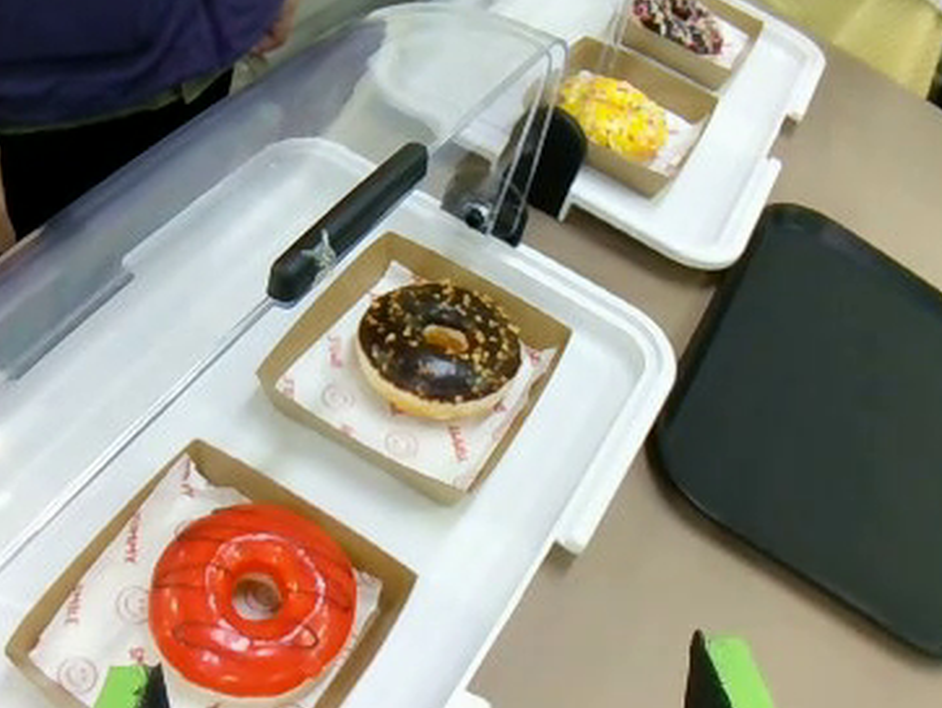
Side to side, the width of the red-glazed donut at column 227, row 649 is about 90 millimeters.
